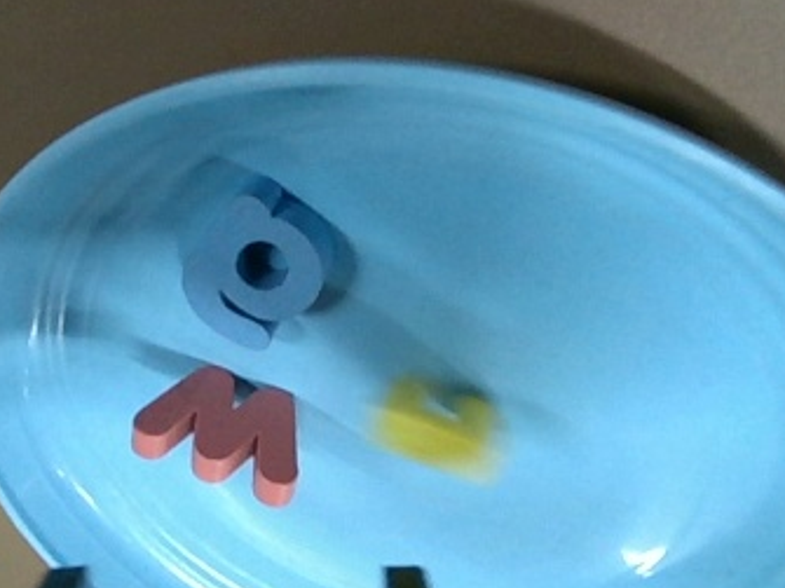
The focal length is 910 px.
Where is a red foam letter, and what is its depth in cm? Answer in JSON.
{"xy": [256, 429], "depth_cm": 18.5}
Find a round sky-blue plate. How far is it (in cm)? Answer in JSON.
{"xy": [729, 500], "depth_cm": 17.8}
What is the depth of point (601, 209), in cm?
14.7
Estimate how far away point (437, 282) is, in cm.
16.6
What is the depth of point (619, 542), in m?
0.194
